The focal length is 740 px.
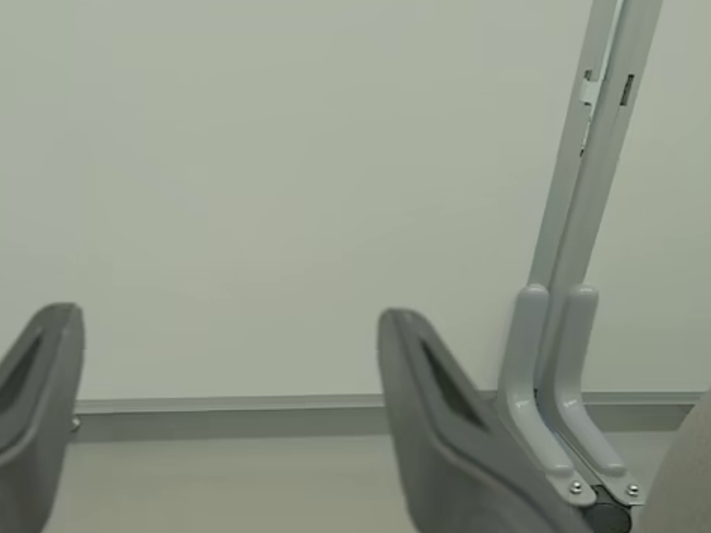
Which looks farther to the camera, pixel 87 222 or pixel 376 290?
pixel 376 290

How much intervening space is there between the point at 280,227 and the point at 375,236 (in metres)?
0.115

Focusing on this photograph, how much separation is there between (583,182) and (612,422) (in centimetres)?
36.3

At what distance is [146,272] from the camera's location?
821mm

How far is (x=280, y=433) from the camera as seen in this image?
38.81 inches

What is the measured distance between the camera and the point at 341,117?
2.686ft

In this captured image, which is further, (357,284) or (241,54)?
(357,284)

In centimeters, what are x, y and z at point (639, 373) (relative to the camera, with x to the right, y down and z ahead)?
(37.4, 14.4, 106.8)

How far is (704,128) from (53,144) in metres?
0.746

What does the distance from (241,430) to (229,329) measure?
0.564 feet

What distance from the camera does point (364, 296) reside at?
91.3cm

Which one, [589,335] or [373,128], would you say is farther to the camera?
[589,335]

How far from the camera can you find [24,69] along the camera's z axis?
0.698 m

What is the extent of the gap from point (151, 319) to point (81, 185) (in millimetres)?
182

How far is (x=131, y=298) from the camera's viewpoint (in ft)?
2.713

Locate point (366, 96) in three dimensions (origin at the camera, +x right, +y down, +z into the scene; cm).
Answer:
(0.9, -18.4, 81.8)

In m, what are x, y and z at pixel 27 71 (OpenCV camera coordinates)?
(-0.327, -0.200, 0.699)

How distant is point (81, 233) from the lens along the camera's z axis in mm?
780

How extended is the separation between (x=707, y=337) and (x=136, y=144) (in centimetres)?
79.1

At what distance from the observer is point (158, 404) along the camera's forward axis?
2.923 feet

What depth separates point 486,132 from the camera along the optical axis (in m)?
0.876
